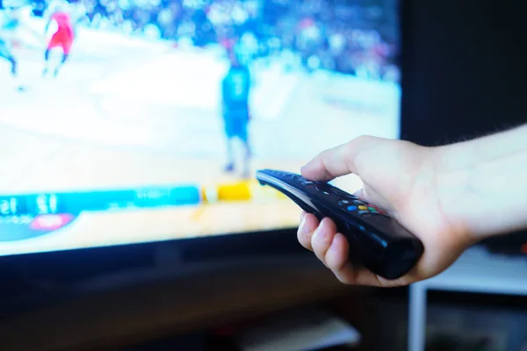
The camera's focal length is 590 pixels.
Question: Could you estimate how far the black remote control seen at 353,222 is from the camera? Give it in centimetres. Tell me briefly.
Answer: Close to 44.7 cm.

